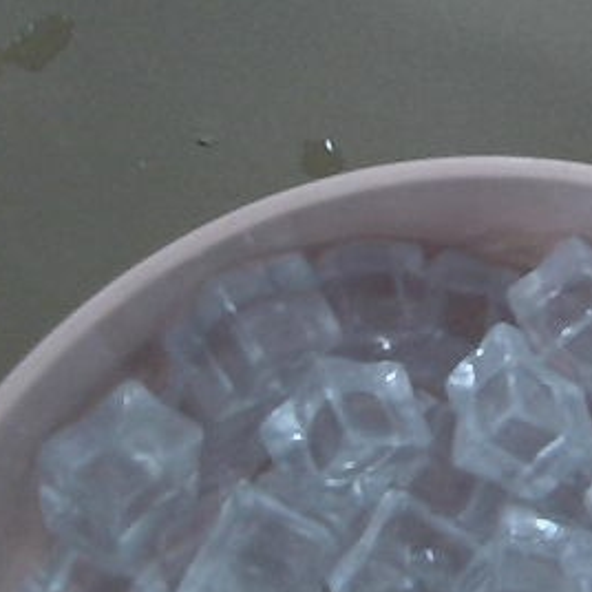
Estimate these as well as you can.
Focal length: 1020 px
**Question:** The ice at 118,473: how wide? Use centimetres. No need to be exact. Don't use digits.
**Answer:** three centimetres

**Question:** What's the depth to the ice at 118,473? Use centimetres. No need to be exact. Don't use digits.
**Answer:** eighteen centimetres

